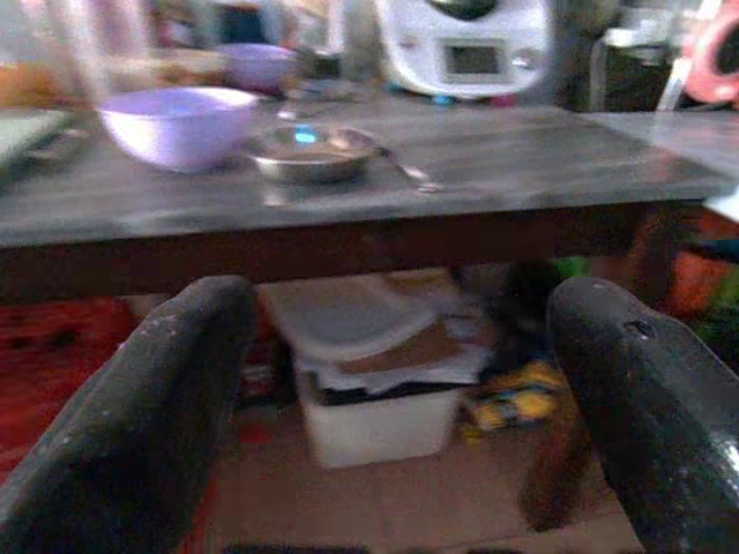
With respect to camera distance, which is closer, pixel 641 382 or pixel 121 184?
pixel 641 382

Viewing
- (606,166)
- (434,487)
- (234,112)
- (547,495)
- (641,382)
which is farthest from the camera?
(434,487)

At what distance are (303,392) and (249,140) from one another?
549 millimetres

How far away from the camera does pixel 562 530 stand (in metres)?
0.883

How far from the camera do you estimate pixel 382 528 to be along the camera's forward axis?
2.868 feet

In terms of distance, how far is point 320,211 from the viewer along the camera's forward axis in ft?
1.331

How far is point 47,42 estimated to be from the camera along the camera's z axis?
65.2cm

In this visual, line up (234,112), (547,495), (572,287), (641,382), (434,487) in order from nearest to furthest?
(641,382) < (572,287) < (234,112) < (547,495) < (434,487)

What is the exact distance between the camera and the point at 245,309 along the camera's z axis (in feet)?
0.303

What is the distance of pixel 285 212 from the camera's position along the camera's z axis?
40.1 cm

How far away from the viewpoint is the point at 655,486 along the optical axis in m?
0.065

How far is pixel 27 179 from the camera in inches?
17.57

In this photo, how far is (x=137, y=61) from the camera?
587mm

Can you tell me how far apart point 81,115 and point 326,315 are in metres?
0.530

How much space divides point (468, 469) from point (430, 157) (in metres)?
0.730

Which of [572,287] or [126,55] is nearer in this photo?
[572,287]

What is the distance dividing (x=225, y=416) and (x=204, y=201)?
35.7cm

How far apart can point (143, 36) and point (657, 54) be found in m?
0.824

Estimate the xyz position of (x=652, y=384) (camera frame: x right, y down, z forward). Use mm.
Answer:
(38, 16, 64)

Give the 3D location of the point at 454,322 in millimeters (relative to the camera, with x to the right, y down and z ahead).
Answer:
(166, 109, 999)

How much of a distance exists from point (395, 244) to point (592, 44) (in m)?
0.745

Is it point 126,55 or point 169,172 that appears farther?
point 126,55

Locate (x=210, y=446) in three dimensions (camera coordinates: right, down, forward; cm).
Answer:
(-2.7, 2.9, 7.7)
